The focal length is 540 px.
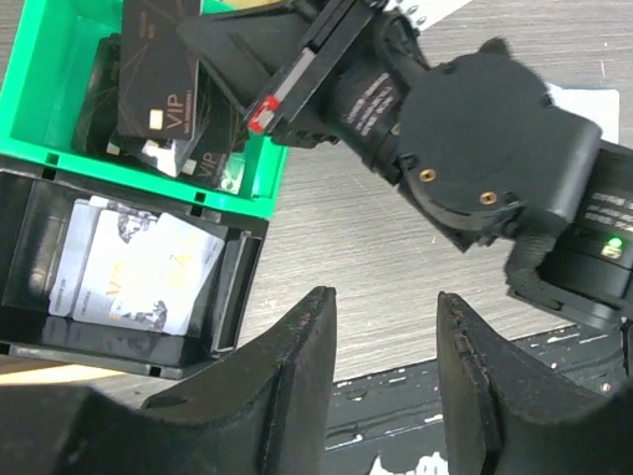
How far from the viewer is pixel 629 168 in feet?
0.72

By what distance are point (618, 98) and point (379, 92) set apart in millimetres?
405

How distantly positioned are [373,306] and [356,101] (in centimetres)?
26.8

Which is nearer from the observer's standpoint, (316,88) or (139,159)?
(316,88)

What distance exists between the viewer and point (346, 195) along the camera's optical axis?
1.564ft

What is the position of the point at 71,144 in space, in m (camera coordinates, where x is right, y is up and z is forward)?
(-0.178, 0.069, 0.424)

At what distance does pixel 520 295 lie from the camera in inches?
9.65

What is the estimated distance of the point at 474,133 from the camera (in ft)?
0.57

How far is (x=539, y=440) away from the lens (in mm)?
43

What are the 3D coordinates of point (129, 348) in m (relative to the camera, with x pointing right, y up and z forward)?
(-0.129, -0.078, 0.399)

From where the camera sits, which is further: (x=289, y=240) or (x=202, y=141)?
(x=289, y=240)

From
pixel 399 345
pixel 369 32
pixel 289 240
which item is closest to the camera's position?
pixel 369 32

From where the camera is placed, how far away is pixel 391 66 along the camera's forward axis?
25.2 centimetres

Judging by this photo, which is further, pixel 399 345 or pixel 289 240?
pixel 399 345

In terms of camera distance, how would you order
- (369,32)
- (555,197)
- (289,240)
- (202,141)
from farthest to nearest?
(289,240) → (202,141) → (369,32) → (555,197)

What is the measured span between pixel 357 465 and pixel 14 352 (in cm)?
30.0

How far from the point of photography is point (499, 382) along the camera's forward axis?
0.08 meters

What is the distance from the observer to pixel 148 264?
44.0 centimetres

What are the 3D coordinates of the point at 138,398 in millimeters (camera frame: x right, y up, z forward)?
(-140, -129, 453)

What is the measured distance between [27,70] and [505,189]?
304mm

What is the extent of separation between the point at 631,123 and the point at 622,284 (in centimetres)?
40.5

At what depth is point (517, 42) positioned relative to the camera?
0.50 metres

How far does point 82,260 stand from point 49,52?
148 mm
